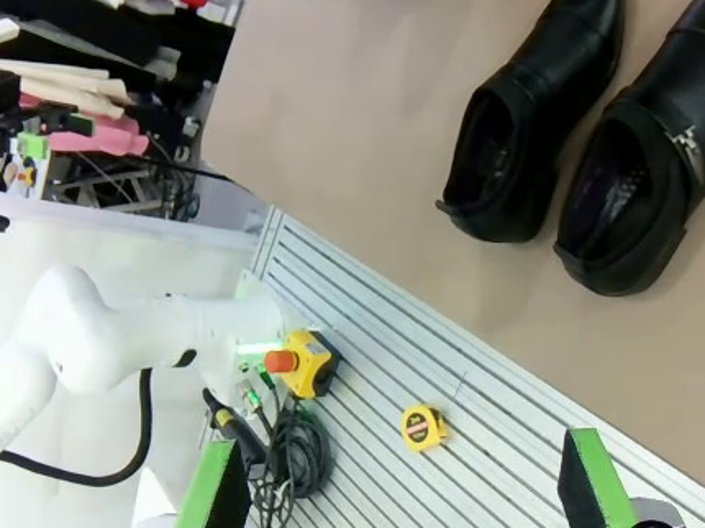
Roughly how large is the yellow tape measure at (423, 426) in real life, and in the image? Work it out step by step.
Real size: about 5.8 cm
Edge pixels: (415, 406), (431, 447)
Size in pixels = sqrt((431 - 415)^2 + (447 - 406)^2) = 44 px
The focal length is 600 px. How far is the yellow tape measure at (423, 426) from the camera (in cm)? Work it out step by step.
Depth = focal length * real size / size in pixels = 600 * 5.8 / 44 = 79.1 cm
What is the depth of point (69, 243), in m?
1.713
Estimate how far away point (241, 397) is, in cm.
98.5
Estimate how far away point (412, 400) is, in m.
0.798
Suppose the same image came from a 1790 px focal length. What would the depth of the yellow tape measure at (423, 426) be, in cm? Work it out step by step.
Depth = focal length * real size / size in pixels = 1790 * 5.8 / 44 = 236.0 cm
